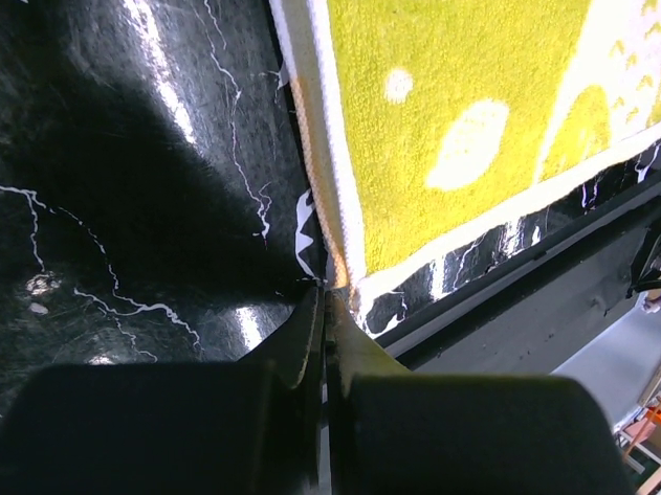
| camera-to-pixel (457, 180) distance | 14.8 centimetres. |
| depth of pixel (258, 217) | 12.4 centimetres. |
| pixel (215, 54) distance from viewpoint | 9.7 centimetres. |
